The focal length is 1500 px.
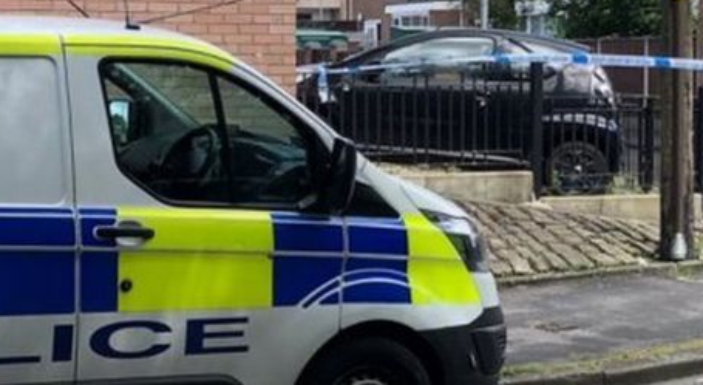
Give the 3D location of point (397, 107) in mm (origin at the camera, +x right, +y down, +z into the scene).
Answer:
(436, -798, 14100)

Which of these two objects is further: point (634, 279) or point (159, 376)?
point (634, 279)

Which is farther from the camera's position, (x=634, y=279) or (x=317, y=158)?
(x=634, y=279)

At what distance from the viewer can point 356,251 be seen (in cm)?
611

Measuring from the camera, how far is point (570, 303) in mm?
10217

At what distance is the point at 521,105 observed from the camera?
13588mm

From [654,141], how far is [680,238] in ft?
7.67

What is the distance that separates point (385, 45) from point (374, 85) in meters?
2.08

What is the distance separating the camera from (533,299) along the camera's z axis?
1040 centimetres

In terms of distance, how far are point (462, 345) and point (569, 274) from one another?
4871mm

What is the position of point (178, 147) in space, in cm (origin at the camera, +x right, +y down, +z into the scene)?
(-67, -18, 596)

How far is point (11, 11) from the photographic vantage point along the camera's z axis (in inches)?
389

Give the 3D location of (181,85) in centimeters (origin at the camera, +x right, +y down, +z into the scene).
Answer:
(-66, -42, 598)

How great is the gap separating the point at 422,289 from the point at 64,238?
5.02 ft

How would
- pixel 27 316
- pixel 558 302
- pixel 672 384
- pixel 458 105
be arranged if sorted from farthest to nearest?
pixel 458 105 → pixel 558 302 → pixel 672 384 → pixel 27 316

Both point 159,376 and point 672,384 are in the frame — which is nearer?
point 159,376

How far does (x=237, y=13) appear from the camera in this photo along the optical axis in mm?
10277

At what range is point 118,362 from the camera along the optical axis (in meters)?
5.71

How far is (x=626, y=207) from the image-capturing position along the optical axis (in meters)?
13.6

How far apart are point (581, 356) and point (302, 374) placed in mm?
2860

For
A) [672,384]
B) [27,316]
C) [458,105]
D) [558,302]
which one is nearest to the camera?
[27,316]

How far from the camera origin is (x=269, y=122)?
6.13 meters

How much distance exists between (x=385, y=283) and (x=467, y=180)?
6895 mm
